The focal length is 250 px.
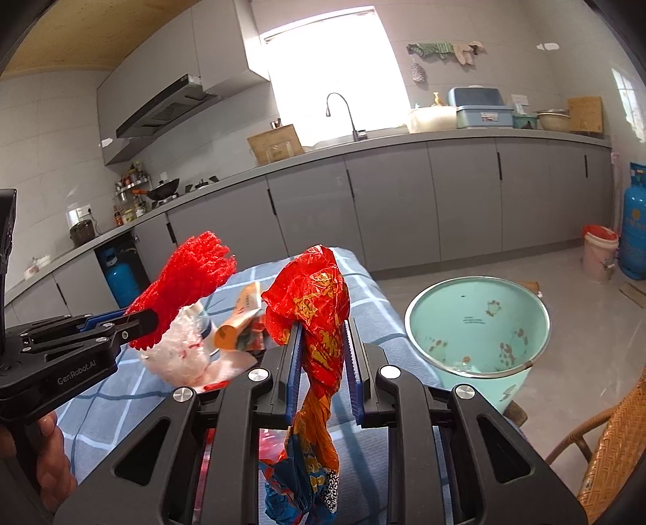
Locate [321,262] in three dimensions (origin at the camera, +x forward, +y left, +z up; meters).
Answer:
(0.139, -0.001, 0.001)

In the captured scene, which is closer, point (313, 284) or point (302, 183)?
point (313, 284)

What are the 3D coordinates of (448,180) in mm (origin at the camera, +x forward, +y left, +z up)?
(1078, -643, 423)

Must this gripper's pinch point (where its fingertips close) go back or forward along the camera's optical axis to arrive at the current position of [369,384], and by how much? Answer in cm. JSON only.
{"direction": "back", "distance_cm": 5.6}

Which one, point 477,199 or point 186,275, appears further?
point 477,199

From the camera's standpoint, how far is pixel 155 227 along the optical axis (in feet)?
4.938

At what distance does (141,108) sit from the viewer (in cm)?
122.1

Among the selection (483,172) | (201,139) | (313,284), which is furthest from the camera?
(201,139)

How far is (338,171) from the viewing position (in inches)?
46.15

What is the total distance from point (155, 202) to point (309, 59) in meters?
1.638

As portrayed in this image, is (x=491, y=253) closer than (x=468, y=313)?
No

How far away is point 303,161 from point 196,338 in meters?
1.101

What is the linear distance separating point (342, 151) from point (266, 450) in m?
1.195

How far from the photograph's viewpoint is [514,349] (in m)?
0.310

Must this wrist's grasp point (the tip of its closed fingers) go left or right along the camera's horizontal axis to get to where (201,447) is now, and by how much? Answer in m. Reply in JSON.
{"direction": "left", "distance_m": 0.038}

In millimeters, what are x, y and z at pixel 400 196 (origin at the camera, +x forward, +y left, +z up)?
(1168, -403, 339)

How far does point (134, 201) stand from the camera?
1932 mm

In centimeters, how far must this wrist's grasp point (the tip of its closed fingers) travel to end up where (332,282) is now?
2.8

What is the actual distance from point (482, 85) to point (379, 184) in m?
1.289

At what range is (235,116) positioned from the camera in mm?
1627

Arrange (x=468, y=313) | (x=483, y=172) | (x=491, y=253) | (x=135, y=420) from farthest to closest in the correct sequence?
(x=491, y=253) > (x=483, y=172) > (x=468, y=313) > (x=135, y=420)

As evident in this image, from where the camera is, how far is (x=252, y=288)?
0.386 m

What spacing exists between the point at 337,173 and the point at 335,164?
0.144 ft

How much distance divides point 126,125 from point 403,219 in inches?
84.79

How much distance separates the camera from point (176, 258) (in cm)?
14.7

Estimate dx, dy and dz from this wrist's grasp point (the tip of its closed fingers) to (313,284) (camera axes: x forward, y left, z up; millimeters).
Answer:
(-1, 5, 27)

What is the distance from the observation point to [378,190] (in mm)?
1177
